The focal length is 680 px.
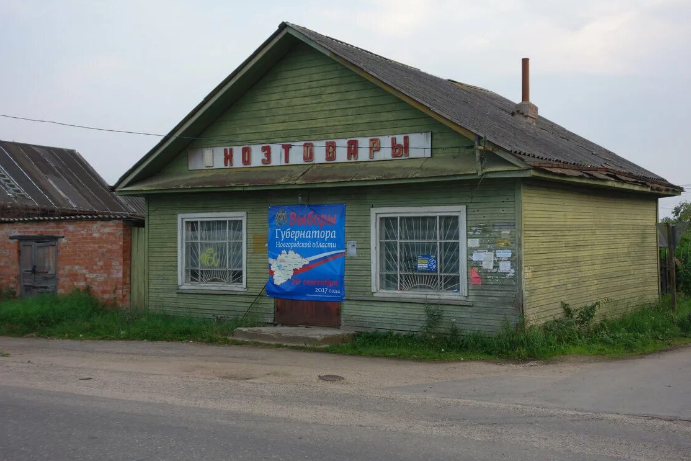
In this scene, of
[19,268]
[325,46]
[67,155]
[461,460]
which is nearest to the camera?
[461,460]

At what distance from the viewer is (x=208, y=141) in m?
14.3

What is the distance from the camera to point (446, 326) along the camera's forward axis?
11433 millimetres

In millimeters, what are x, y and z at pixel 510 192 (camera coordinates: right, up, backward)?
(2634, 605, -10932)

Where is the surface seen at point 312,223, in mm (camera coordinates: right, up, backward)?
(-616, 129, -12846)

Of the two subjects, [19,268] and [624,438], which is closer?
[624,438]

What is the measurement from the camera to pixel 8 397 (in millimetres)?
7765

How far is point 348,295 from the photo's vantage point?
491 inches

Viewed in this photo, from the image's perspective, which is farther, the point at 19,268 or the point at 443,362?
the point at 19,268

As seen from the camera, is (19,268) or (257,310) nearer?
(257,310)

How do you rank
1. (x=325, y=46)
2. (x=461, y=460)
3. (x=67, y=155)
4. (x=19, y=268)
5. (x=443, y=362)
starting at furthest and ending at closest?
1. (x=67, y=155)
2. (x=19, y=268)
3. (x=325, y=46)
4. (x=443, y=362)
5. (x=461, y=460)

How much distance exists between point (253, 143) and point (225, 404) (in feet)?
24.2

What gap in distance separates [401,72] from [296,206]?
416 centimetres

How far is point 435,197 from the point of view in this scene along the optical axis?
1163 centimetres

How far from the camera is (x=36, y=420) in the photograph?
6680 millimetres

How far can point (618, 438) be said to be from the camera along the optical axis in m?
6.16

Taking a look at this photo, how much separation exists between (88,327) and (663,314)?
11674 mm

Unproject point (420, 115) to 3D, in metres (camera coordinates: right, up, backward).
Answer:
(1.32, 2.02, -11.93)

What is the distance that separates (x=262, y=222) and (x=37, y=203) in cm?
1432

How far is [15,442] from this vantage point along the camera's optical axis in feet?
19.5

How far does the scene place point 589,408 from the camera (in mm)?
7327

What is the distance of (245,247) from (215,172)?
5.80 feet

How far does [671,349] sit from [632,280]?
3814mm
